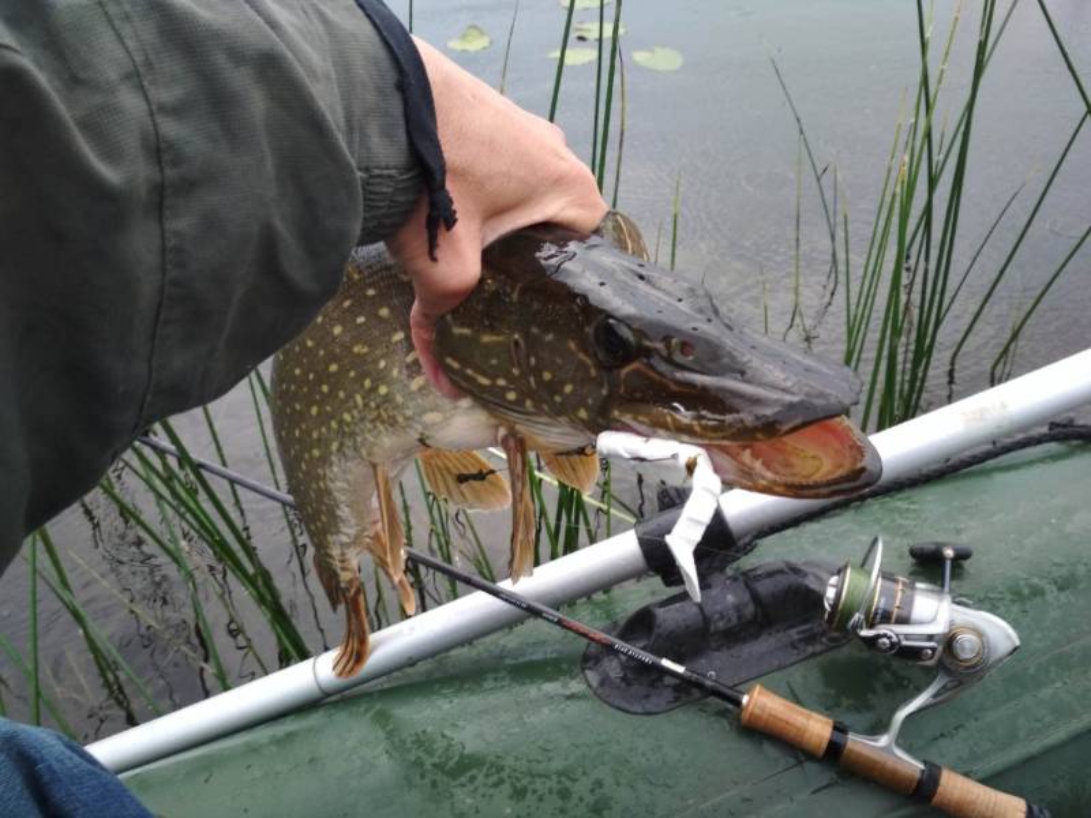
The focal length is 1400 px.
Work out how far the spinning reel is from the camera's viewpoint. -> 66.5 cm
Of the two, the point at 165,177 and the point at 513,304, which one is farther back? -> the point at 513,304
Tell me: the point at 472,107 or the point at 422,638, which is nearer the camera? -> the point at 472,107
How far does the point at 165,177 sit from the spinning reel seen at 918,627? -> 40.7 cm
